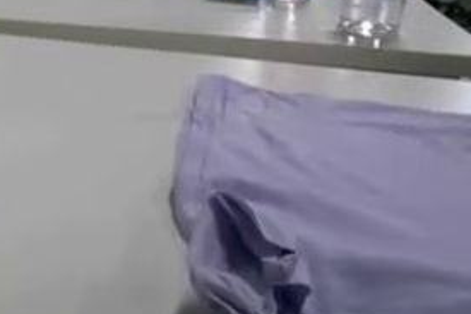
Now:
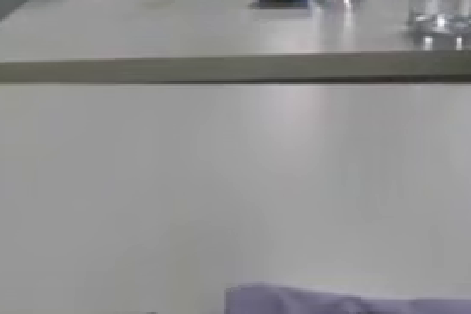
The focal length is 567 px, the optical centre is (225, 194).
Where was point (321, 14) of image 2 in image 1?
[269, 12]
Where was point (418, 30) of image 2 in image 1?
[345, 30]
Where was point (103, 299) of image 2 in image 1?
[50, 177]
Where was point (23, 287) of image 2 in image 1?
out of view
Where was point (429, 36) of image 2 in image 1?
[352, 36]
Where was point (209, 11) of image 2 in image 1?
out of view
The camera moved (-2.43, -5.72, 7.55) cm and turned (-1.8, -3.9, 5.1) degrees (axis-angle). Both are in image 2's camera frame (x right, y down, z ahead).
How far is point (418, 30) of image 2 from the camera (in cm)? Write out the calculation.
Same point in image 1: (345, 30)
Lens distortion: small
With the camera's turn undone = (345, 30) rotated by (1.8, 3.9, -5.1) degrees = (371, -4)
Disparity in x = 371 - 418 = -47 px
Pixels from centre = 371 - 225 = 146 px
Depth = (focal length * move right - pixels from centre * move ahead) / disparity = (567 * (-2.43) - 146 * 7.55) / (-47) = (-1377.81 - 1102.3) / (-47) = -2480.11 / (-47) = 52.8 cm
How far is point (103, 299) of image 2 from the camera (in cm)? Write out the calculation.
Same point in image 1: (50, 177)
Lens distortion: small
With the camera's turn undone = (50, 177) rotated by (1.8, 3.9, -5.1) degrees = (90, 173)
Disparity in y = 173 - 299 = -126 px
Pixels from centre = 173 - 194 = -21 px
Depth = (focal length * move down - pixels from centre * move ahead) / disparity = (567 * (-5.72) - (-21) * 7.55) / (-126) = (-3243.24 - (-158.55)) / (-126) = -3084.69 / (-126) = 24.5 cm
